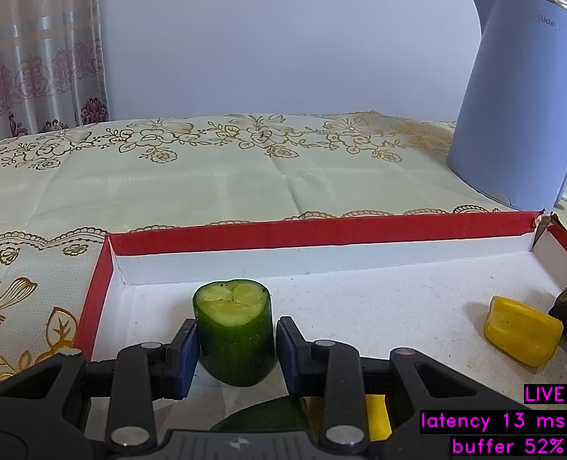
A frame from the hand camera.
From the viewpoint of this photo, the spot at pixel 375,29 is 83.3 centimeters away.
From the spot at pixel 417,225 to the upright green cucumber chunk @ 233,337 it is 14.2 centimeters.
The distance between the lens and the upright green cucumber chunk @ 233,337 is 13.0 centimeters.
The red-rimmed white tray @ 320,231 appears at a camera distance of 20.6 centimeters.
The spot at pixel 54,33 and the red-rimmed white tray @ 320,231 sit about 105.0 centimeters from each other.
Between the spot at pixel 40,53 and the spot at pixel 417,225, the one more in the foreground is the spot at pixel 417,225.
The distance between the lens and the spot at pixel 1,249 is 20.3 centimeters.
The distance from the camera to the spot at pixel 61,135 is 36.9 centimeters.
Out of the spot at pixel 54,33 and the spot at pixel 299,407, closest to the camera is the spot at pixel 299,407.
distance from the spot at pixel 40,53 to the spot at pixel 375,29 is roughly 91.3 centimeters
